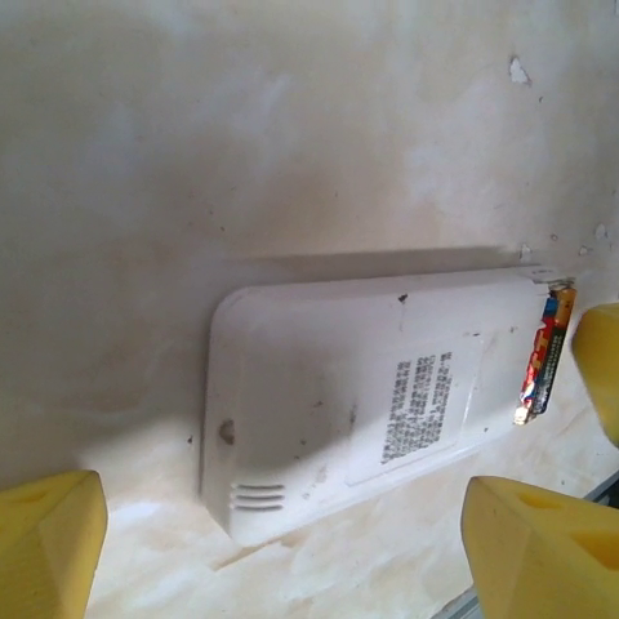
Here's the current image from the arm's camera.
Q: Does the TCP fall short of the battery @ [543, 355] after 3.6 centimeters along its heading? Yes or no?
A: Yes.
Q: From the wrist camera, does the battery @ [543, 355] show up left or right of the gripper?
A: right
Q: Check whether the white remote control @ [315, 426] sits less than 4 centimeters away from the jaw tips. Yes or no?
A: Yes.
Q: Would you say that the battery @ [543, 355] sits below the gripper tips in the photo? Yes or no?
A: No.
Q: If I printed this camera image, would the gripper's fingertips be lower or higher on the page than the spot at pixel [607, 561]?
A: Higher.
